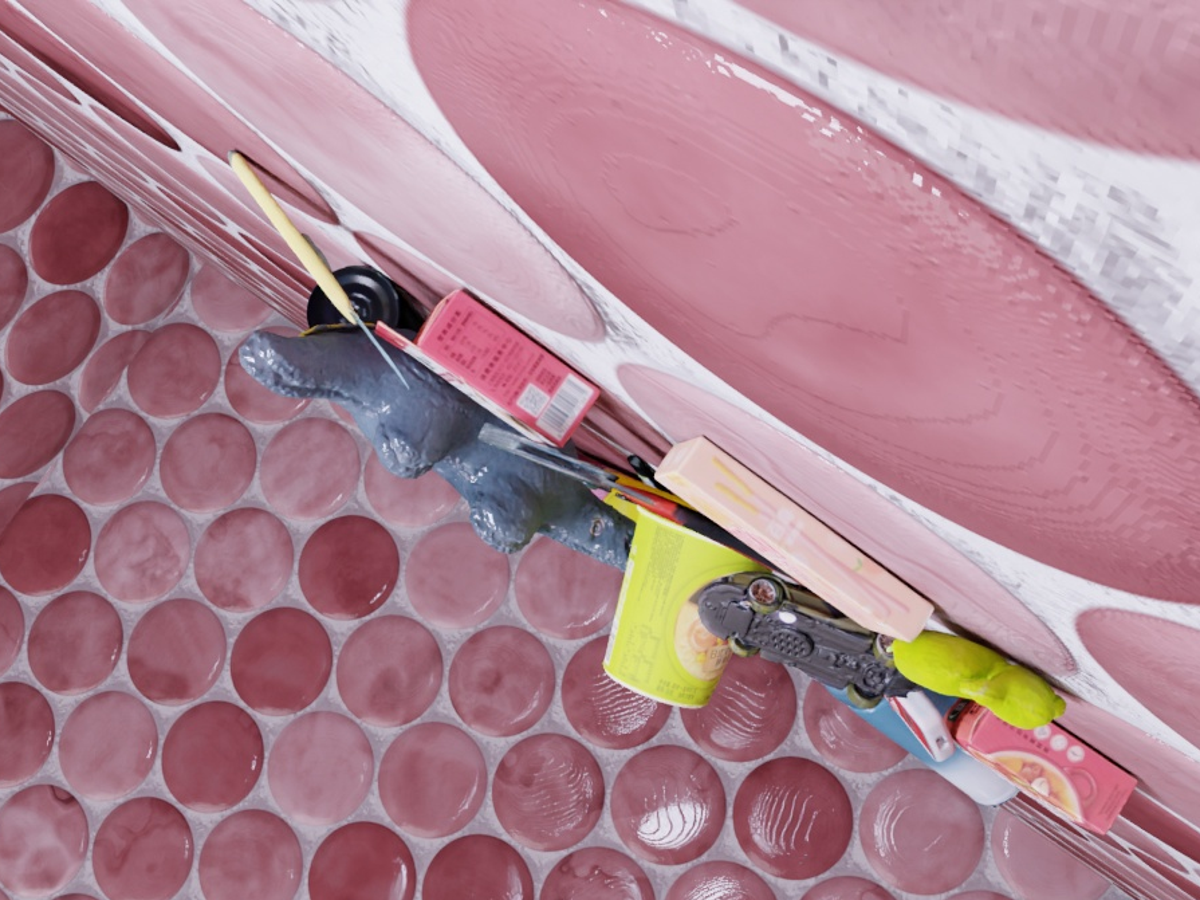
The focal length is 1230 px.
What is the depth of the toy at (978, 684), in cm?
65.9
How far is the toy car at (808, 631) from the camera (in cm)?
79.9
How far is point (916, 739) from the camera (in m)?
0.966
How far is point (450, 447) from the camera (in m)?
0.817
